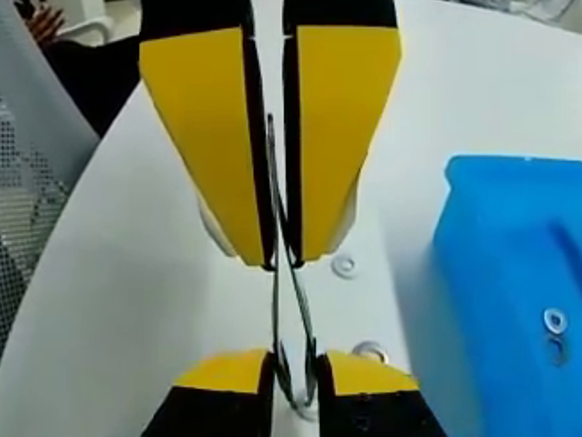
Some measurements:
- How long would a straight line from the surface at 84,321 to the surface at 495,418 be? Tell me briefly.
- The distance is about 19.1 cm.
- depth of the surface at 502,98
Tell me briefly.
- I'd estimate 34.1 cm.
- Say the depth of the surface at 84,321. Tell me briefly.
- 16.2 cm.
- Depth to the surface at 541,380, please. Tell me briefly.
- I'd say 9.9 cm.
- How far from the camera would you say the surface at 495,418 is? Tell me briefly.
- 12.5 cm from the camera.
- How far is the surface at 54,430 from where the picture was taken? Tell me briefly.
- Roughly 12.2 cm.
